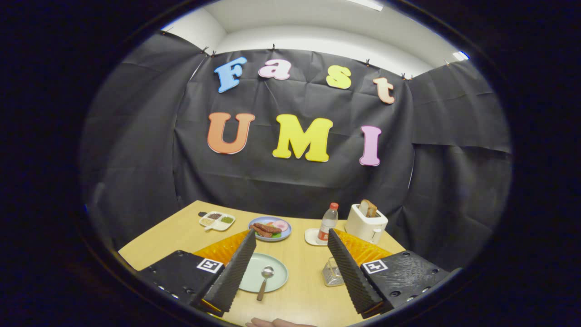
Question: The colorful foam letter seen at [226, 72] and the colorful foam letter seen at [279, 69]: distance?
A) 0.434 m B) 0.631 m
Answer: A

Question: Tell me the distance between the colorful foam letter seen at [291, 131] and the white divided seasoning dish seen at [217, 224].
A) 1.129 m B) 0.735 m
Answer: B

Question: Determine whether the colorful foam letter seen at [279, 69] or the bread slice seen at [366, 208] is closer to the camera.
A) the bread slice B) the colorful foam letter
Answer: A

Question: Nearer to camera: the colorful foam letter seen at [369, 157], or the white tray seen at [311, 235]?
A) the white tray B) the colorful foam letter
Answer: A

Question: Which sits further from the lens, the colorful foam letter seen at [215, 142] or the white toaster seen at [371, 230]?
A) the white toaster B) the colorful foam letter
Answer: B

